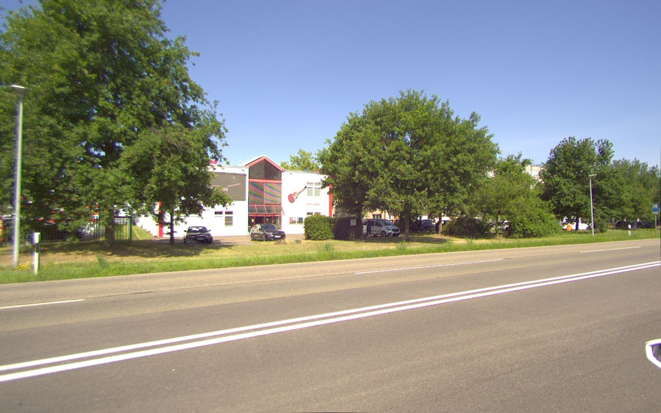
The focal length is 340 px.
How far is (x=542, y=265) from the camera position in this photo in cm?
953

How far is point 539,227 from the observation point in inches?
1352

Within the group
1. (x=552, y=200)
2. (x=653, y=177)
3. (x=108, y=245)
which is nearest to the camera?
(x=108, y=245)

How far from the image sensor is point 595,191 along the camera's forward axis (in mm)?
37017

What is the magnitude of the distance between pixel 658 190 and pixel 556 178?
31539 millimetres

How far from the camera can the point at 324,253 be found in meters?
12.4

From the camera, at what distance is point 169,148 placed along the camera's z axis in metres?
15.9

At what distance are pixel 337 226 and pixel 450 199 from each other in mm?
11968

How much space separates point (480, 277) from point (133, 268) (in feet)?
29.2

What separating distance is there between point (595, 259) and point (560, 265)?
251 centimetres

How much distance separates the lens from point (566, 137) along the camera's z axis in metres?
38.3

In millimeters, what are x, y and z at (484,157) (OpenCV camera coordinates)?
(10004, -3299, 22393)

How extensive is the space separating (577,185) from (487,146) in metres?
18.9

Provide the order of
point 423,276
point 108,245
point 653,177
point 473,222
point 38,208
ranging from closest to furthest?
1. point 423,276
2. point 38,208
3. point 108,245
4. point 473,222
5. point 653,177

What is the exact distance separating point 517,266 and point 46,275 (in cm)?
1214

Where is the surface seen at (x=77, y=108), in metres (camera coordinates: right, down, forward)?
(-10.18, -3.84, 13.50)

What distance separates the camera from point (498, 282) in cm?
692

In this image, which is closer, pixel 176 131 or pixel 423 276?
pixel 423 276

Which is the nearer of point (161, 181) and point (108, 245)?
point (161, 181)

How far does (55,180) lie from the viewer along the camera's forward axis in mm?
15154

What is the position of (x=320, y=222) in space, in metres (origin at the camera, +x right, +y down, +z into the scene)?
(-1.07, 1.07, 28.31)

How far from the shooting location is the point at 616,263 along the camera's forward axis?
983 cm

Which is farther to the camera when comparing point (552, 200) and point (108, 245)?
point (552, 200)
